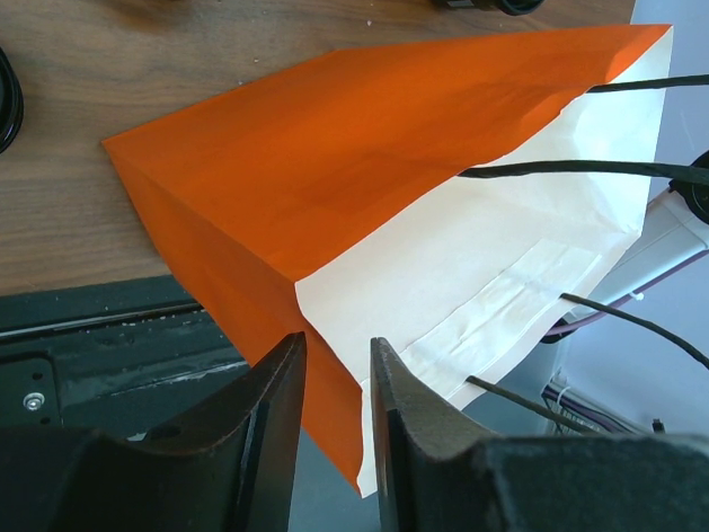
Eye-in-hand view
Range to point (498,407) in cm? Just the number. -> 75.1
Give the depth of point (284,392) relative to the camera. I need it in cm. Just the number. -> 10.2
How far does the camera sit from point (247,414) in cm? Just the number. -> 8.1
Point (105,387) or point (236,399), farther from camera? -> point (105,387)
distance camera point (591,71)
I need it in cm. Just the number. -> 19.1
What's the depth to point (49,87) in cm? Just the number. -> 28.7
